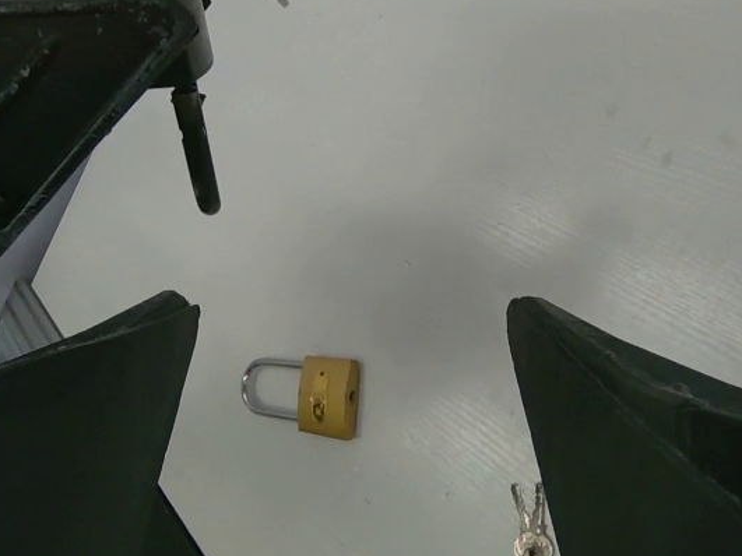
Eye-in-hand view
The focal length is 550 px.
Query: If paper is unrolled rightward across the image from beyond both, which of the brass padlock or the key located at column 535, row 549 vanishes under it first?
Result: The brass padlock
Query: Which way, left or right, should the view swing so the shot moves off the brass padlock and onto the key located at column 535, row 549?
Result: Right
